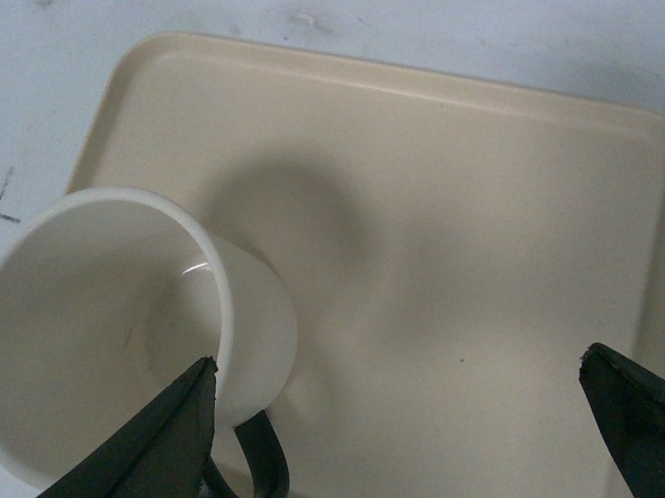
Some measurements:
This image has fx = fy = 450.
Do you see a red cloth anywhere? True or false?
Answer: false
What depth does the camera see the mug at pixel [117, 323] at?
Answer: 21.8 centimeters
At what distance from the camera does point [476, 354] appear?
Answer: 19.7 centimeters
